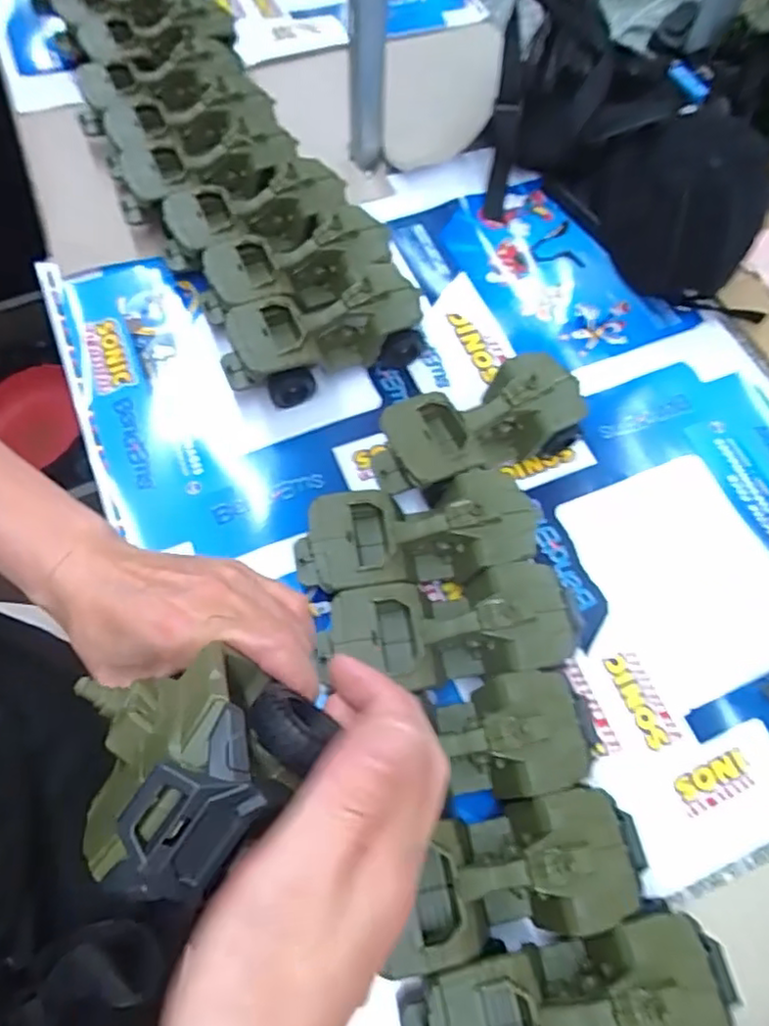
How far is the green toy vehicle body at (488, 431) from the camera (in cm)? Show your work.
Opposite edges: (373, 458), (582, 399)
True size ≈ 19.0 cm
Size in the image = √((582 - 373)² + (458 - 399)²) = 217 px
Focal length ≈ 660 px
Distance from the camera = focal length · true size / size in the image = 660 · 19.0 / 217 = 57.8 cm
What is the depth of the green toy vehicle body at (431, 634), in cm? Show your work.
Opposite edges: (319, 652), (570, 611)
True size ≈ 19.4 cm
Size in the image = √((570 - 319)² + (652 - 611)²) = 254 px
Distance from the camera = focal length · true size / size in the image = 660 · 19.4 / 254 = 50.4 cm
